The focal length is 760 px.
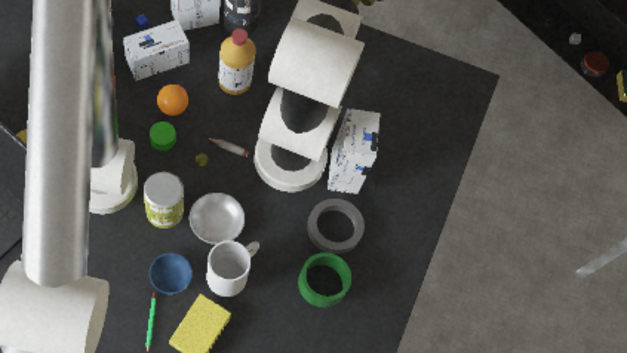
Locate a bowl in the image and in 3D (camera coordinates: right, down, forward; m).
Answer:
(171, 273), at (-0.267, 0.184, 1.419)

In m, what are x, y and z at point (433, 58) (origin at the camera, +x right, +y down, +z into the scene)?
(0.250, -0.251, 1.714)

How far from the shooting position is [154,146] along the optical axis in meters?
1.519

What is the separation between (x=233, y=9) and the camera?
5.231 ft

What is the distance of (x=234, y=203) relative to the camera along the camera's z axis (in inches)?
58.32

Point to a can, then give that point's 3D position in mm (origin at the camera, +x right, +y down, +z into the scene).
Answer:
(163, 199), at (-271, 41, 1367)

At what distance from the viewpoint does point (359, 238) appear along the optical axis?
148.6 centimetres

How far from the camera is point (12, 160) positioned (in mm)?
1320

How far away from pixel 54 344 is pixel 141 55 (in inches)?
32.43

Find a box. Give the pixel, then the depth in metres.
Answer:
(353, 150), 1.398 metres

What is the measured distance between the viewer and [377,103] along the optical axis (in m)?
1.647

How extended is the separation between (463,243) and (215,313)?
126.6 cm

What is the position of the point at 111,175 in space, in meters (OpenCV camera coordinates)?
(-0.363, -0.002, 1.348)

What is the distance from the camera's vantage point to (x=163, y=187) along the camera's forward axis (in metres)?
1.376

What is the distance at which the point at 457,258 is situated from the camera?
8.029 ft
